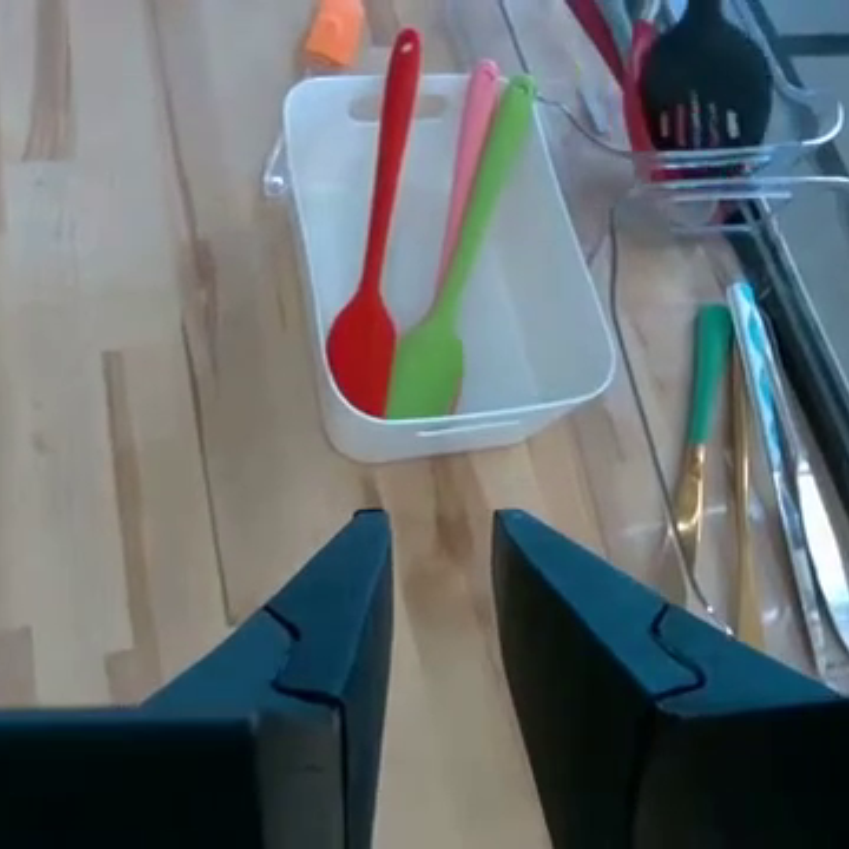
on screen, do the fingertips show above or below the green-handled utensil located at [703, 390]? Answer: below
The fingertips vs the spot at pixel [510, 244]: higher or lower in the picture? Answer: lower
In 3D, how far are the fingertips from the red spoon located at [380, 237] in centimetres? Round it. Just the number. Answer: 32
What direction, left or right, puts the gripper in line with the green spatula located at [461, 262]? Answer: right
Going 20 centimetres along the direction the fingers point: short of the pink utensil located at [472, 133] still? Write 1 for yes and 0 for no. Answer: 1
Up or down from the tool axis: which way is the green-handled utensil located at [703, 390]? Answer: down
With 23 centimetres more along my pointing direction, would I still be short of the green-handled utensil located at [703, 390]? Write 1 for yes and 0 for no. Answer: 1
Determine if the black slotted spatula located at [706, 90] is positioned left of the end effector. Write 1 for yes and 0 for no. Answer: 0
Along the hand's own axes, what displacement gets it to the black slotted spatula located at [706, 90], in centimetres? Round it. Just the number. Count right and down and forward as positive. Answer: (18, -8, 39)
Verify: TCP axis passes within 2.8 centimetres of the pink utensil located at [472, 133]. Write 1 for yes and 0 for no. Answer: 0
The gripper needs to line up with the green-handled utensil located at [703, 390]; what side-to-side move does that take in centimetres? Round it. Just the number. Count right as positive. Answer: 18
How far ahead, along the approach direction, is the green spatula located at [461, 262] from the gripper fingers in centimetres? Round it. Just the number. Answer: 32
